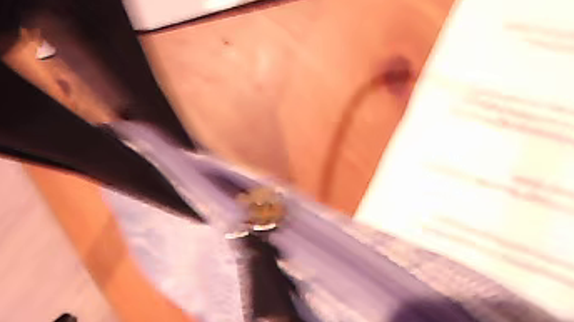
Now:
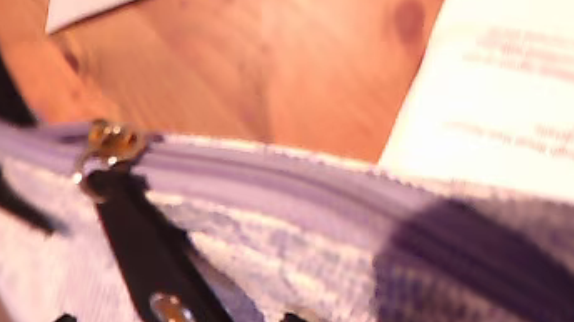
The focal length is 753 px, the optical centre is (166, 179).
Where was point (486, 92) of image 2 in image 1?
[465, 143]
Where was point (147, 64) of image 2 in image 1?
hidden
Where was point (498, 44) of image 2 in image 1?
[477, 101]
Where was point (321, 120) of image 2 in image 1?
[312, 158]
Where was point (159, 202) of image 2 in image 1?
moved
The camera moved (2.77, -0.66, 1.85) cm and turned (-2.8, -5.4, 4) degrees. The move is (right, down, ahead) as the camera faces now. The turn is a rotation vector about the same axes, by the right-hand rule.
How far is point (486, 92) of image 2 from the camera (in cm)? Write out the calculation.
In image 1: (465, 143)
Lens distortion: small
Without the rotation = (465, 143) rotated by (2.8, 5.4, -4) degrees = (547, 79)
Disparity in x = 547 - 486 = 61 px
Pixels from centre = 547 - 166 = 381 px
Depth = (focal length · move right - pixels from centre · move ahead) / disparity = (753 · 2.77 - 381 · 1.85) / 61 = (2085.81 - 704.85) / 61 = 1380.96 / 61 = 22.6 cm
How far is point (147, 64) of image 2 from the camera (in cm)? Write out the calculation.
In image 1: hidden, so can't triangulate
Depth ≈ 33.7 cm
